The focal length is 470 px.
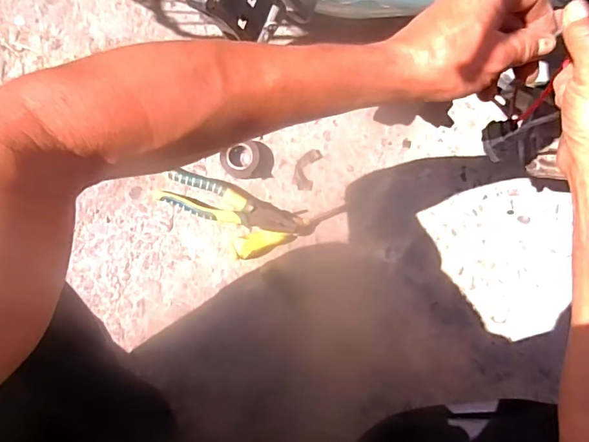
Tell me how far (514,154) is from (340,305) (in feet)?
1.200

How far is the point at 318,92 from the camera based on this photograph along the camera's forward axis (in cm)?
31.8

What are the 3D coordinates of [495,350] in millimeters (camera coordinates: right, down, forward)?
(312, 201, 724)

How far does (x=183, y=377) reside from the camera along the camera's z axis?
652 millimetres

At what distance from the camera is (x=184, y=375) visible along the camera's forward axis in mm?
652

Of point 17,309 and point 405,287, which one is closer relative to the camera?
point 17,309

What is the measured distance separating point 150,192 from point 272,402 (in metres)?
0.349

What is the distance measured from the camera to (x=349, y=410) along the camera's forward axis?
679 mm

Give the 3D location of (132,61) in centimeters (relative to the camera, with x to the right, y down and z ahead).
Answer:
(-9.4, -9.3, 27.2)

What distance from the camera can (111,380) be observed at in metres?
0.348

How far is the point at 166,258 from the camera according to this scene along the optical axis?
2.153ft

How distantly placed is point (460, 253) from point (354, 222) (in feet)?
0.580

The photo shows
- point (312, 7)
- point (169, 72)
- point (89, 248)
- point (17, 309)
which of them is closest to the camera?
point (17, 309)

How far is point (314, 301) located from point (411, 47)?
0.438 metres

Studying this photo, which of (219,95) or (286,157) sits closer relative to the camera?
(219,95)

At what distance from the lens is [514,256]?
0.735 meters

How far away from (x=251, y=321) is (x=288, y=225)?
0.490ft

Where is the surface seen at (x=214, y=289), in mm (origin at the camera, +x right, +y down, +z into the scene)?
(-114, 97, 662)

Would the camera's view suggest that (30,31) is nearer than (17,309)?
No

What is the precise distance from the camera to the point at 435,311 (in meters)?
0.710

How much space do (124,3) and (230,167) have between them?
28.0 centimetres

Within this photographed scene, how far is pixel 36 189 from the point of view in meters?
0.236

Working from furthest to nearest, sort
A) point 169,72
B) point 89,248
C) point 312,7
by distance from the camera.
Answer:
point 89,248, point 312,7, point 169,72
